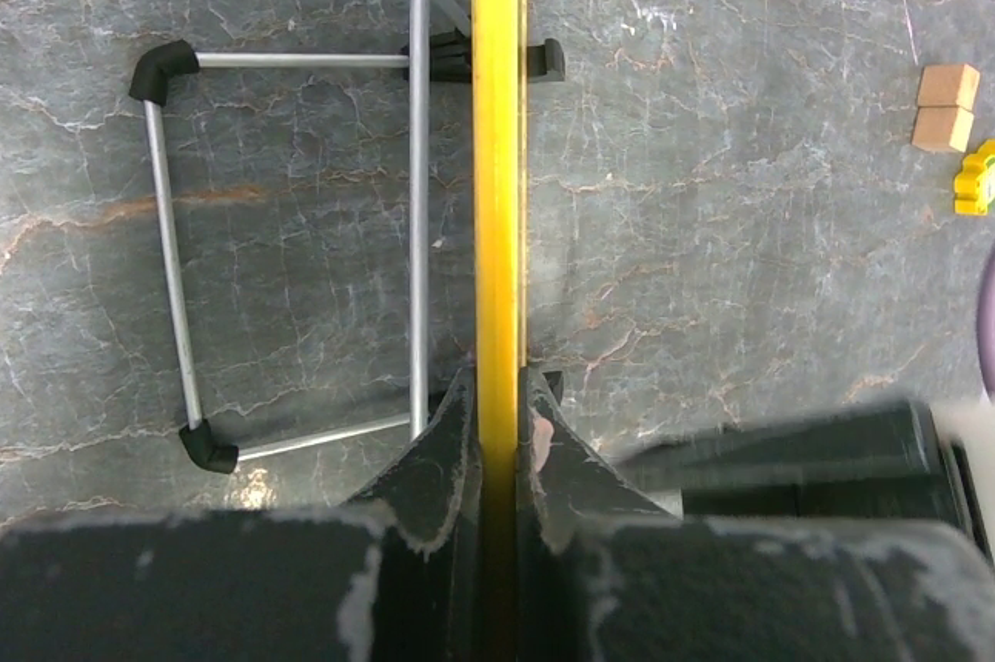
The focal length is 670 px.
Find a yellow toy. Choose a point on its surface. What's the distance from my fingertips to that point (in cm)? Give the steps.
Where the fingertips would meet: at (500, 378), depth ≈ 14.9 cm
Yellow toy: at (981, 180), depth ≈ 58.4 cm
Forward = object depth - fingertip depth = 58.4 - 14.9 = 43.5 cm
Right of the fingertips ≈ 42.0 cm
Down from the fingertips ≈ -11.9 cm
Total distance = √(forward² + right² + down²) = √(43.5² + 42.0² + (-11.9)²) = 61.6 cm
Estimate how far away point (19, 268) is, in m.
0.213
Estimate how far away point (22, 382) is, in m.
0.220
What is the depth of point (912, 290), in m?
0.584
